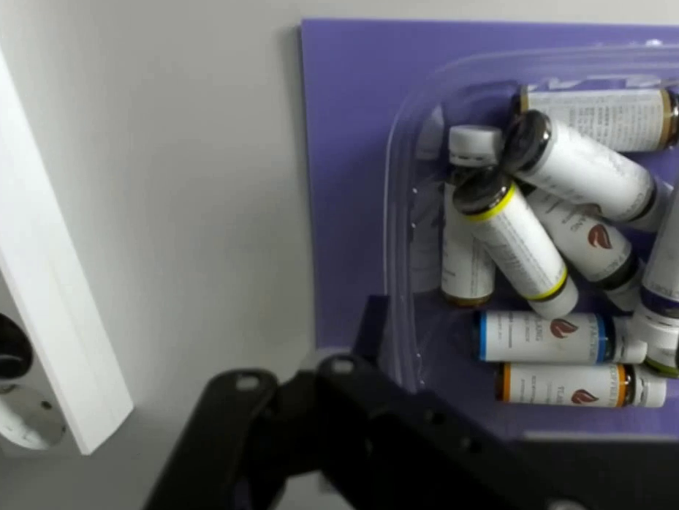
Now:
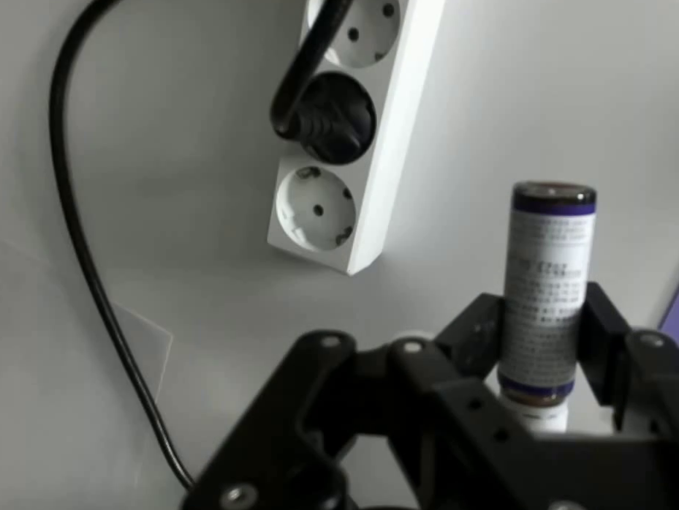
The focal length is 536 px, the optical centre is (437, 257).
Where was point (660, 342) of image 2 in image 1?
on the gripper
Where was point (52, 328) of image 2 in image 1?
out of view
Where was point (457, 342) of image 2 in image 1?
on the gripper
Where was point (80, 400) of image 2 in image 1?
out of view
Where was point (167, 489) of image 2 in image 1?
out of view
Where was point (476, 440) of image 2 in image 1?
on the gripper
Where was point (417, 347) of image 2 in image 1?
on the gripper
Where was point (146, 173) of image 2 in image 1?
out of view
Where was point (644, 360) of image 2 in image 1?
on the gripper
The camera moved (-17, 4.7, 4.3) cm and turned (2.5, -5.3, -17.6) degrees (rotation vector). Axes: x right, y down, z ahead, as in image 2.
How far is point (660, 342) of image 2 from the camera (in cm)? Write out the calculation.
In image 1: it moves with the camera, so can't triangulate
Depth ≈ 13.1 cm
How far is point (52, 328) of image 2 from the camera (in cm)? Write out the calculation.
In image 1: out of view, so can't triangulate
Depth ≈ 37.1 cm
